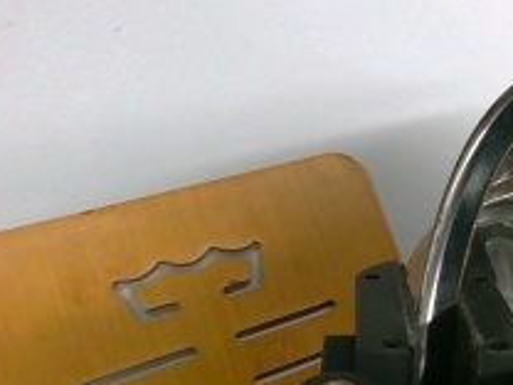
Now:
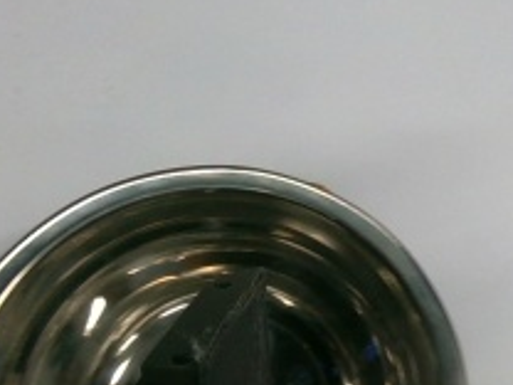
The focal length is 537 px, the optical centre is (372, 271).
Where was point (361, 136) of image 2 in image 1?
[393, 105]
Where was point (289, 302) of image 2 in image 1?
hidden
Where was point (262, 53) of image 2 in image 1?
[288, 2]
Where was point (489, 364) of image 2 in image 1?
out of view
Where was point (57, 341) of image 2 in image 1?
moved
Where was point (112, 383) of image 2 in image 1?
hidden
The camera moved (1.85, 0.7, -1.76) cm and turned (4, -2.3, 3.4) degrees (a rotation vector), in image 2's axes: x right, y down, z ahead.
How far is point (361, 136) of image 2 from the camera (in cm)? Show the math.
Match in image 1: (393, 105)
Lens distortion: small
Without the rotation = (393, 105) rotated by (-4, 2.3, -3.4) degrees = (405, 143)
Shift in x = 405 − 361 = 44 px
Pixels from centre = 405 − 372 = 33 px
Depth = (focal length × move right − pixels from centre × move ahead) / shift = (537 × 1.85 − 33 × (-1.76)) / 44 = (993.45 − (-58.08)) / 44 = 1051.53 / 44 = 23.9 cm
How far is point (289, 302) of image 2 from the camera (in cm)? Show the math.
Match in image 1: hidden, so can't triangulate
Depth ≈ 18.9 cm
